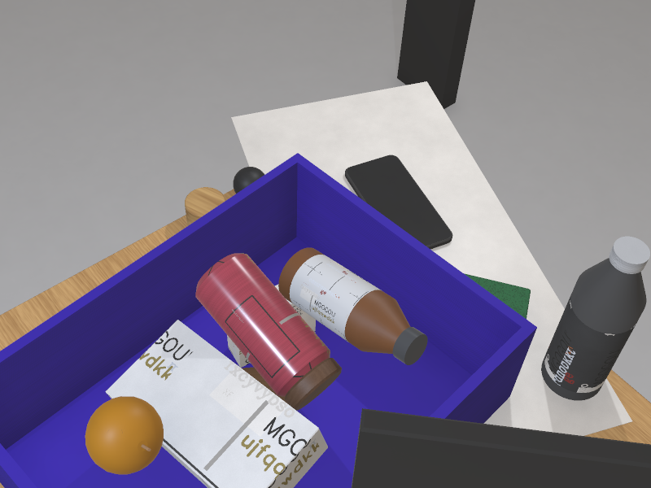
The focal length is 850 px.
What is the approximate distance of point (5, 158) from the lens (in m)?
2.158

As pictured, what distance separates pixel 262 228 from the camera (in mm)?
891

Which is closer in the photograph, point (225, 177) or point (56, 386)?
point (56, 386)

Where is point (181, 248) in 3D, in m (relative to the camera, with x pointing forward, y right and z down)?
(0.802, -0.136, 0.004)

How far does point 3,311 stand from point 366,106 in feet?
3.649

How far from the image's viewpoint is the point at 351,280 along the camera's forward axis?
0.751 m

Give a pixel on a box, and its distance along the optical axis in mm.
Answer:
[220, 416], 699 mm

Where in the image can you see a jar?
[267,329]

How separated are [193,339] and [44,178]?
150.7cm

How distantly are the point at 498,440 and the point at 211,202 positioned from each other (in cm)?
71.4

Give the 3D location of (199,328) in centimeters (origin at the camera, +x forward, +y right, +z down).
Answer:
(87.2, -12.8, 8.7)

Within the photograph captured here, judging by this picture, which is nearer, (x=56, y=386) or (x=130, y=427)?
(x=130, y=427)

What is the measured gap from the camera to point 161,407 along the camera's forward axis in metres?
0.715

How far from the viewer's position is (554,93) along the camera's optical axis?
94.25 inches

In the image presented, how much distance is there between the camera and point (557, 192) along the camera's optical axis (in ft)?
7.045

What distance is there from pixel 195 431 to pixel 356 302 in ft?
0.560

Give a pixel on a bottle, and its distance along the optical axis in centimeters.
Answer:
(350, 306), 73.3 centimeters

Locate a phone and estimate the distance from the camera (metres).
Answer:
(399,199), 0.991 metres

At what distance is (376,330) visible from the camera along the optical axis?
2.365 feet

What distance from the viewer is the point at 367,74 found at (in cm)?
242.1

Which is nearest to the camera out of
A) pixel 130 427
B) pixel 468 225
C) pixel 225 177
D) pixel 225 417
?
pixel 130 427
